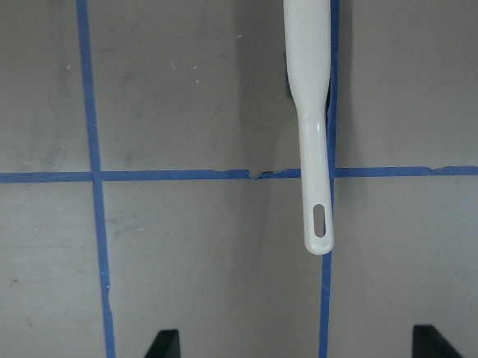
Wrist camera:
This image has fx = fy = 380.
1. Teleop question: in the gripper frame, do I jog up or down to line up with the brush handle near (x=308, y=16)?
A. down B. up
B
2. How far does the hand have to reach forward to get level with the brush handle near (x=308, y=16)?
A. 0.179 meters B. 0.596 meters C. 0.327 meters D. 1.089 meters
A
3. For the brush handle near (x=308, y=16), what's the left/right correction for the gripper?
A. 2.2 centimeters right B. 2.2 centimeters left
A
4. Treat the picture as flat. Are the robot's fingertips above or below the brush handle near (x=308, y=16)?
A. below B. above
A
